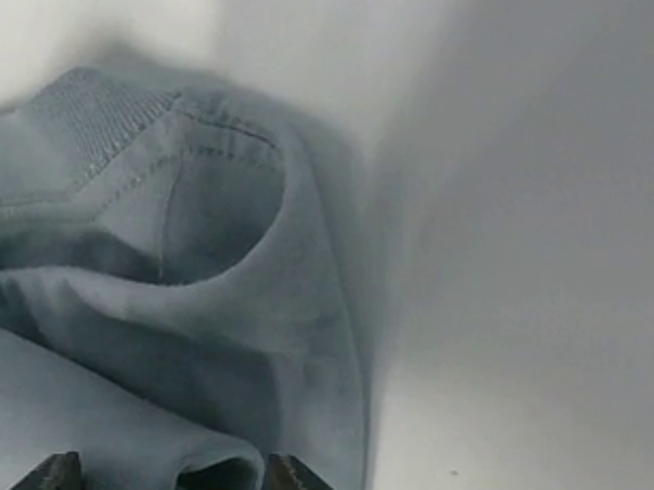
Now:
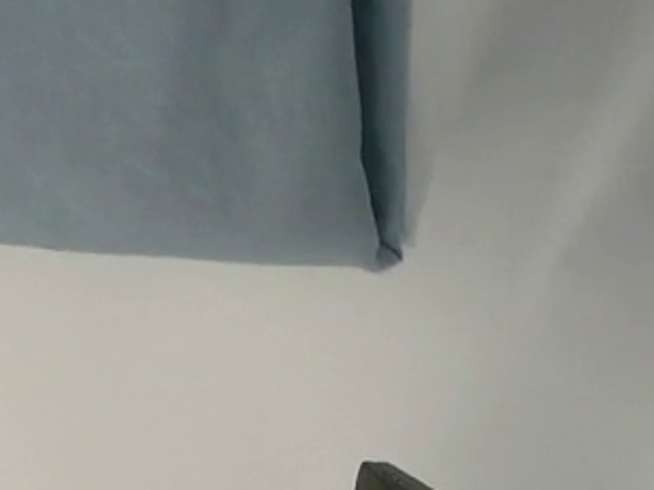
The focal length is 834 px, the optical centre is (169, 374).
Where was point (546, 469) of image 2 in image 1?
out of view
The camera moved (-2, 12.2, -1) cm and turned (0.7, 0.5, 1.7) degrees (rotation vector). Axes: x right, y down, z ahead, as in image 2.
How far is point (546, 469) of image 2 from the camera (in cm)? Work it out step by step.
In image 1: out of view, so can't triangulate
Depth: about 23.9 cm
